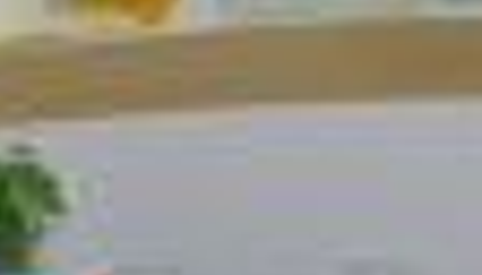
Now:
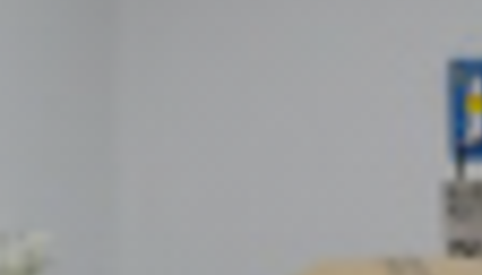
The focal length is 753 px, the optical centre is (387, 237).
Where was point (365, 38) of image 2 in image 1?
out of view
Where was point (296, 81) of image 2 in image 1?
out of view
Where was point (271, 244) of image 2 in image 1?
out of view
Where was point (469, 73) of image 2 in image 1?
out of view
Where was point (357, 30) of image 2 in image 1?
out of view
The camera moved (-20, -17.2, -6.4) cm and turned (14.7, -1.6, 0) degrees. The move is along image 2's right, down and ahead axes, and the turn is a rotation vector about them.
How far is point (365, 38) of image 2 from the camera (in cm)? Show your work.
Match in image 1: out of view, so can't triangulate
Depth by eye ≈ 202.7 cm
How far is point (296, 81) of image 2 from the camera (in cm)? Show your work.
Match in image 1: out of view, so can't triangulate
Depth by eye ≈ 204.2 cm
